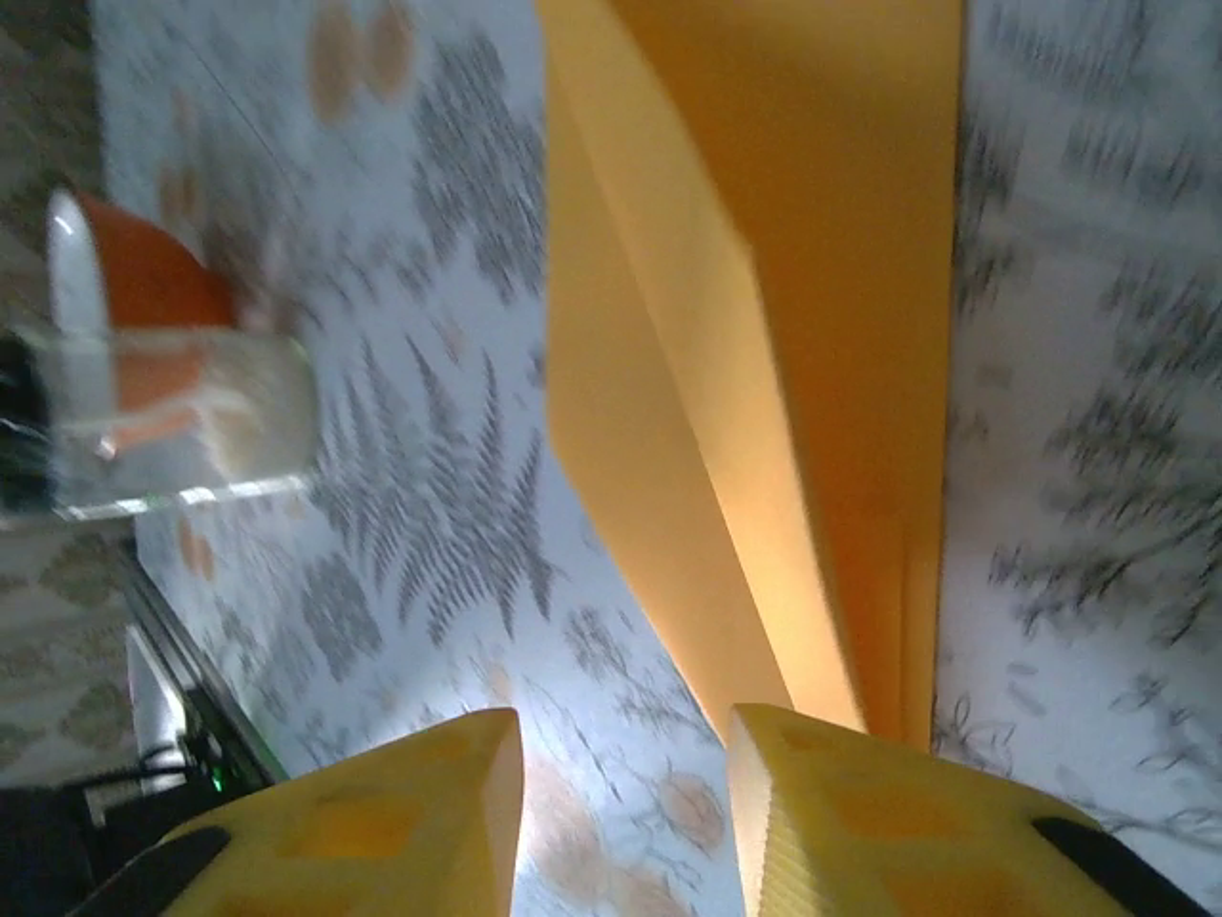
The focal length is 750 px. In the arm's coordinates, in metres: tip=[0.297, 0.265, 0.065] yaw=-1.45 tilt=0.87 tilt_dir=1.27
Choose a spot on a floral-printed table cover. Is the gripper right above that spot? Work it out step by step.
Floral-printed table cover: at (340, 151)
Spot straight below the gripper: (820, 647)
Offset right in the image ≈ -0.188 m
Offset up in the image ≈ 0.122 m
Image right, in the arm's axes = (cos(yaw), sin(yaw)) = (cos(-1.45), sin(-1.45)) = (0.121, -0.993)
Image up, in the arm's axes = (-sin(yaw), cos(yaw)) = (0.993, 0.121)
Move = offset right * image right + offset up * image up = -0.188 * (0.121, -0.993) + 0.122 * (0.993, 0.121) = (0.098, 0.201) m
Target = tip + move = (0.297, 0.265) + (0.098, 0.201) = (0.395, 0.466) m
Distance to move = sqrt(0.098^2 + 0.201^2) = 0.224 m
Lined up (within 0.02 m)? 0.224 >= 0.02, so no
